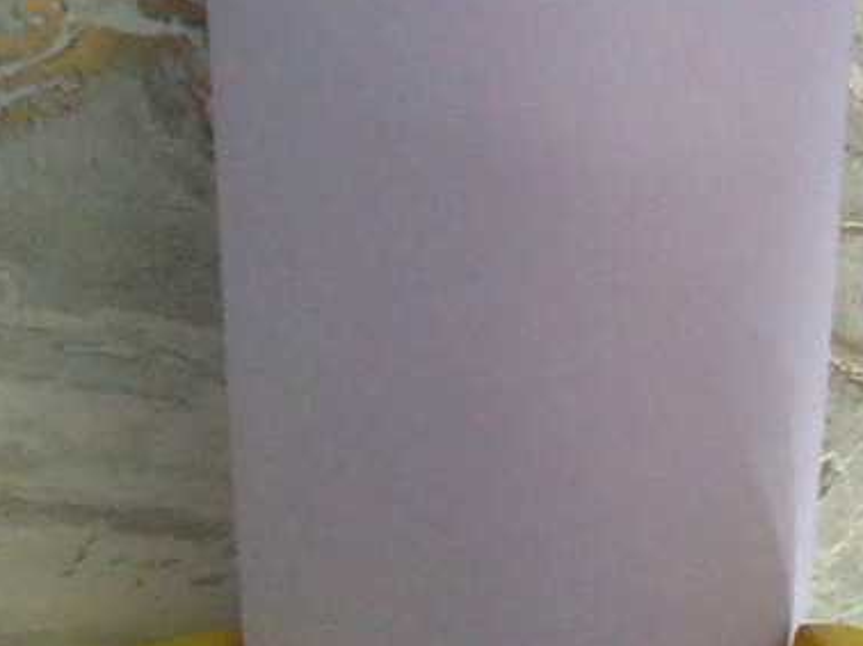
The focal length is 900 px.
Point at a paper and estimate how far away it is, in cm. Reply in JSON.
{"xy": [530, 30], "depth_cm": 6.4}
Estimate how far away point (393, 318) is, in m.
0.07
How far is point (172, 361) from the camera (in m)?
0.09
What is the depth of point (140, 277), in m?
0.09
